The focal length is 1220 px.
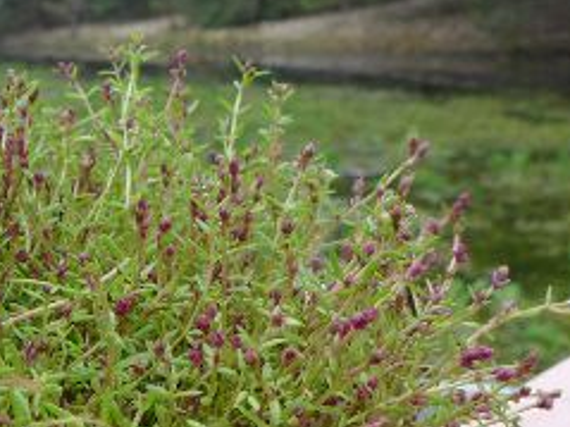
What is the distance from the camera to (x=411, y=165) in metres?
0.86

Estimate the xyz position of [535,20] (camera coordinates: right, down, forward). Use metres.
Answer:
(2.86, -2.26, 15.10)

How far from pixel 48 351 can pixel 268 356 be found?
0.44ft

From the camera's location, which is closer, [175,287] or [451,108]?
[175,287]

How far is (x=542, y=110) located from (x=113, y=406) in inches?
347

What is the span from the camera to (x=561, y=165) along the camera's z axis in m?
6.34

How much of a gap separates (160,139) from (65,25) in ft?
50.7

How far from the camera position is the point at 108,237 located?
2.56 feet

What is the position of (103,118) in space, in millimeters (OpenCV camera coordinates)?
(-132, -70, 886)

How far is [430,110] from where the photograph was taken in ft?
28.7

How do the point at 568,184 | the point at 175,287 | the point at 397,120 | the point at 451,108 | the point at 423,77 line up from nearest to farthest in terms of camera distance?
the point at 175,287 → the point at 568,184 → the point at 397,120 → the point at 451,108 → the point at 423,77

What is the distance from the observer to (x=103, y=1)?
16.8m

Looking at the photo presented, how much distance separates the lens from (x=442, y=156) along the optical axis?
6773 millimetres

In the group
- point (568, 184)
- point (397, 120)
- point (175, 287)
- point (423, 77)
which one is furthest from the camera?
point (423, 77)

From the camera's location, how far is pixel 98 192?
0.86 metres

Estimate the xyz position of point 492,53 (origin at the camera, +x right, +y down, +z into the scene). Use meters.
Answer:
(2.38, -1.88, 15.09)

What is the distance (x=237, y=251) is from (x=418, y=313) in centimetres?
12

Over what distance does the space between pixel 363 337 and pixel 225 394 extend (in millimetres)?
99

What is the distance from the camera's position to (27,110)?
2.73 ft

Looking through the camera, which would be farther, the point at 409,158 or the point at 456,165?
the point at 456,165

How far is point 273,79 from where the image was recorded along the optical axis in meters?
0.99

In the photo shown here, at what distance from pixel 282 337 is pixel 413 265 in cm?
9
